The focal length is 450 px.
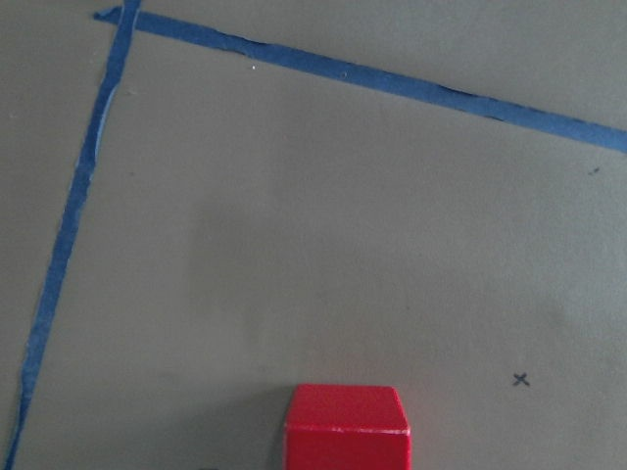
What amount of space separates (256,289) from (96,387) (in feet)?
0.32

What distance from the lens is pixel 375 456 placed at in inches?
6.84

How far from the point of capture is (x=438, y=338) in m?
0.22

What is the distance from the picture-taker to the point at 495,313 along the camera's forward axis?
0.724 ft

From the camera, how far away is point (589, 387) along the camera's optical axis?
0.22 metres

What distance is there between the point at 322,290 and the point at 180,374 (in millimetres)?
83

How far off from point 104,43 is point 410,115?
0.517ft

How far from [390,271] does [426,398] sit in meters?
0.07

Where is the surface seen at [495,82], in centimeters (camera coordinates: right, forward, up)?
(8.7, 21.9, 7.3)

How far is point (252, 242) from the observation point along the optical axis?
226 millimetres

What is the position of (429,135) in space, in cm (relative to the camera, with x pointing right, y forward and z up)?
(5.6, 22.1, 4.8)

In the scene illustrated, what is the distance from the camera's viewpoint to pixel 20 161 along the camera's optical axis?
230 mm

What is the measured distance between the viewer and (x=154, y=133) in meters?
0.23

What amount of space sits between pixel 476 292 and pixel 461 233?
3.0 centimetres

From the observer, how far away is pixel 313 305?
22.5cm

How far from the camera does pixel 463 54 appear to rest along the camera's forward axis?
0.22 meters

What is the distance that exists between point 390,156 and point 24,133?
0.608 feet

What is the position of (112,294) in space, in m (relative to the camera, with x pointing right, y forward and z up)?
(-0.102, 0.229, -0.031)
